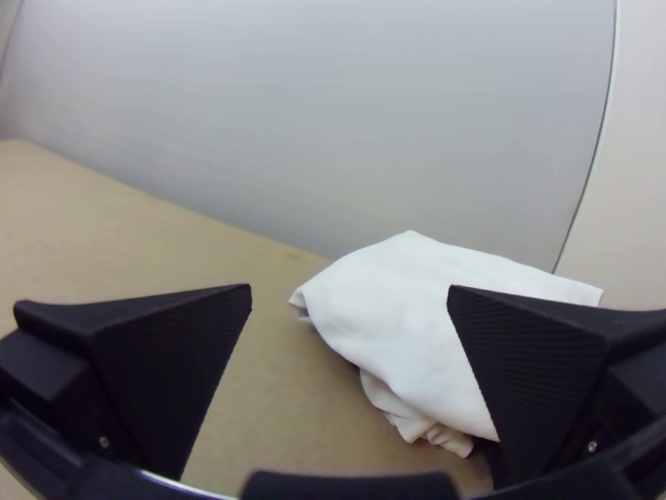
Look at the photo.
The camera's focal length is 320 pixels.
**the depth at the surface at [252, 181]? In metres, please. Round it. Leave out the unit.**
0.59

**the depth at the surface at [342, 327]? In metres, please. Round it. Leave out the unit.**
0.26

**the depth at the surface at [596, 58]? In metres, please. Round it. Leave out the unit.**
0.45

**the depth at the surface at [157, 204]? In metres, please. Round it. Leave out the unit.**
0.53

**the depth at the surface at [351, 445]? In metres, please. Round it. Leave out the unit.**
0.21

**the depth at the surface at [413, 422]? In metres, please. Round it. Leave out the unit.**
0.21

